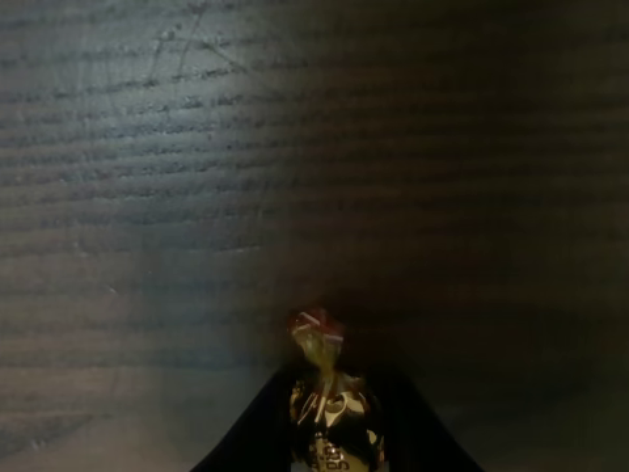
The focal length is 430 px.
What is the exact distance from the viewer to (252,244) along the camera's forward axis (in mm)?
86

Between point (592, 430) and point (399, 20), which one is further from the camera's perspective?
point (592, 430)

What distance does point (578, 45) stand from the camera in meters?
0.071

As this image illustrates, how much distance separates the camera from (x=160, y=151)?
0.082 meters

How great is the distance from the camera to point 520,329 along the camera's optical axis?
0.289 feet

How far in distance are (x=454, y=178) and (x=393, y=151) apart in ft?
0.042

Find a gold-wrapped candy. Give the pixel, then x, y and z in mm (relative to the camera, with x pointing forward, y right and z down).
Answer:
[319,331], at (86, 1, 19)

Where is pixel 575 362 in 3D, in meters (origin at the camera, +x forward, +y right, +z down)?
(0.090, 0.058, 0.028)

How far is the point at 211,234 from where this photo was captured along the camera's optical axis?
0.282ft

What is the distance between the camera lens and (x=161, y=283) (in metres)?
0.090

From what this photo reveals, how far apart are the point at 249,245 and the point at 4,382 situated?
2.55 inches

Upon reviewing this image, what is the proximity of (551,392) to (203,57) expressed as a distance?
100mm

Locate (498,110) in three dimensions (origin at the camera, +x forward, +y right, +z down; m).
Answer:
(0.076, 0.033, -0.023)

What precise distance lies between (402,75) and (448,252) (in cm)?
3.5

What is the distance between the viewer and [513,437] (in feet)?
0.317

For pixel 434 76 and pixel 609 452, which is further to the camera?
pixel 609 452

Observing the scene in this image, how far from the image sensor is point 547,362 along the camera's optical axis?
0.296 ft
